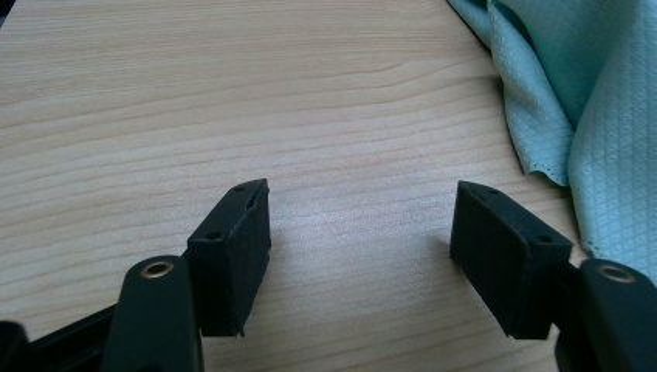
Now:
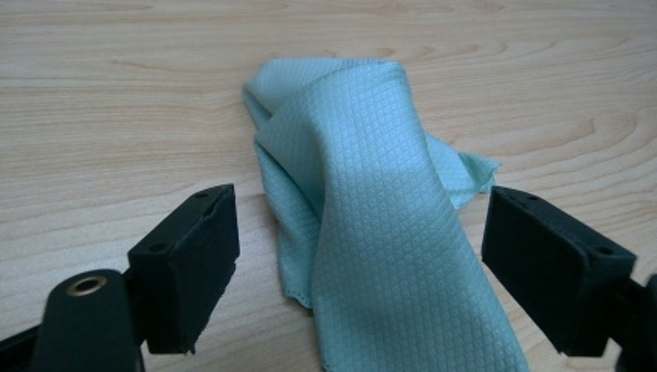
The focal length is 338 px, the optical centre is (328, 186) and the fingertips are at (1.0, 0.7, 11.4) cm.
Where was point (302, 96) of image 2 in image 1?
out of view
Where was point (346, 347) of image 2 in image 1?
[624, 228]
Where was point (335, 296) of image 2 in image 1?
[609, 166]
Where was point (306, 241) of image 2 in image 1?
[556, 110]
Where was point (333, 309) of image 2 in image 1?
[608, 180]
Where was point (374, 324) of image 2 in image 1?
out of view
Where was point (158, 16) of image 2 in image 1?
out of view
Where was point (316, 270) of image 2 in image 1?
[577, 140]
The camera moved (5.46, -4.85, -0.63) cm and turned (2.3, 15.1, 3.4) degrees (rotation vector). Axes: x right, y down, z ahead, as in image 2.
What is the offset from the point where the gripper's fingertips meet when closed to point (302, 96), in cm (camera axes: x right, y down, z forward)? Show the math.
Match in image 1: out of view, so can't triangulate
Depth ~ 14.0 cm
Right of the camera = (x - centre x) * depth / focal length = (302 - 328) * 14.0 / 338 = -1.1 cm
Down from the camera = (y - centre y) * depth / focal length = (96 - 186) * 14.0 / 338 = -3.7 cm
Offset = (right, down, depth) - fingertips = (-1.1, -3.7, 14.0) - (1.0, 0.7, 11.4) = (-2.1, -4.4, 2.6) cm
Would closing now pinch that exact spot? no
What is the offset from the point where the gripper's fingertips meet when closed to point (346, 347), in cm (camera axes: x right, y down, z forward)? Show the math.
Match in image 1: (624, 228)
Lens distortion: small
With the camera's turn undone = (624, 228) rotated by (-2.3, -15.1, -3.4) degrees = (496, 221)
Shift in x = 496 - 346 = 150 px
Pixels from centre = 496 - 328 = 168 px
Depth = (focal length * move right - pixels from centre * move ahead) / shift = (338 * 5.46 - 168 * (-0.63)) / 150 = (1845.48 - (-105.84)) / 150 = 1951.32 / 150 = 13.0 cm
Right of the camera = (x - centre x) * depth / focal length = (346 - 328) * 13.0 / 338 = 0.7 cm
Down from the camera = (y - centre y) * depth / focal length = (347 - 186) * 13.0 / 338 = 6.2 cm
Offset = (right, down, depth) - fingertips = (0.7, 6.2, 13.0) - (1.0, 0.7, 11.4) = (-0.3, 5.5, 1.6) cm
Would closing now pinch that exact spot? no
